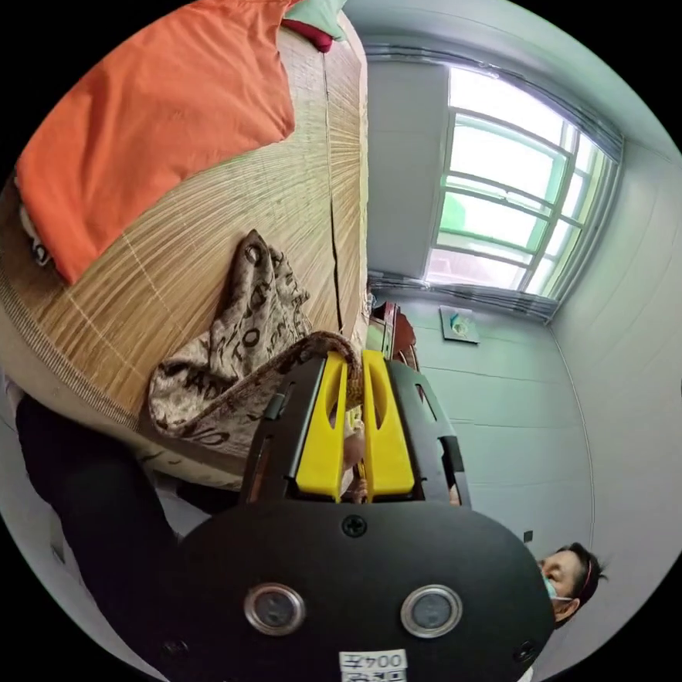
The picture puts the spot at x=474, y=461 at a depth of 1.74 m.
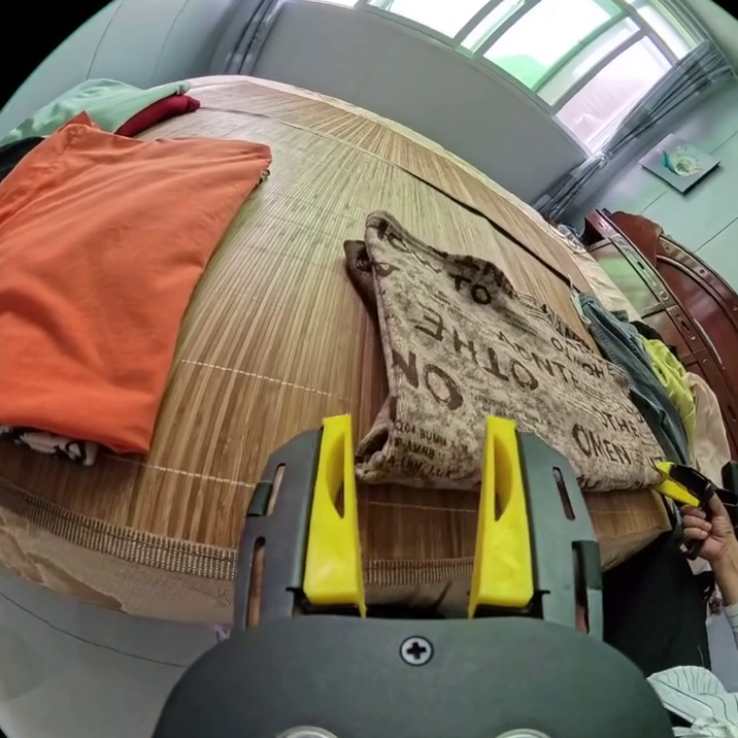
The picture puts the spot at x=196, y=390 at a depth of 0.20 m.
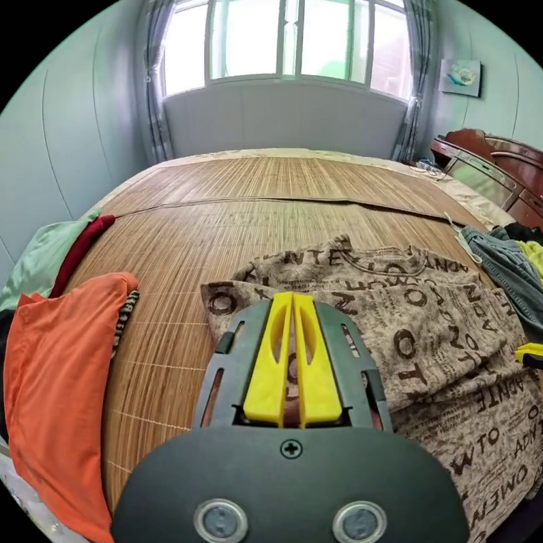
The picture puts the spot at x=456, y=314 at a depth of 0.25 m.
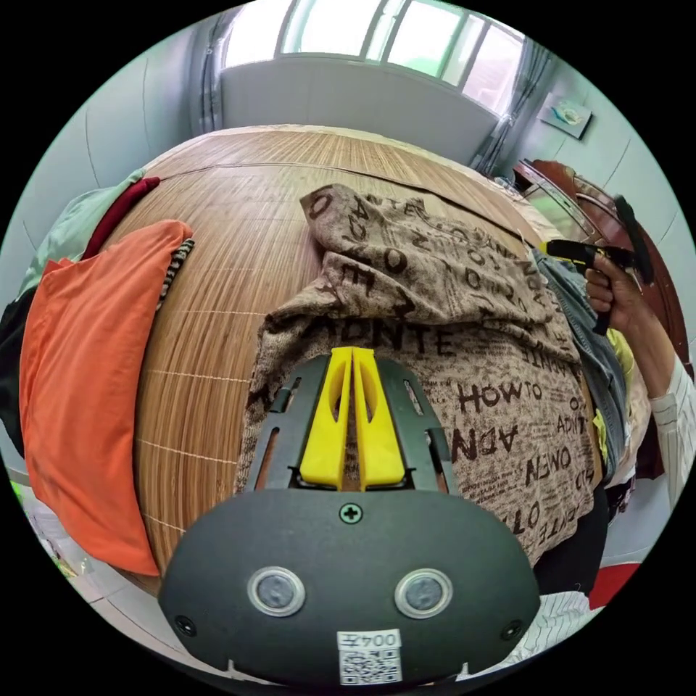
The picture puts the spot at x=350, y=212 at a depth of 0.24 m.
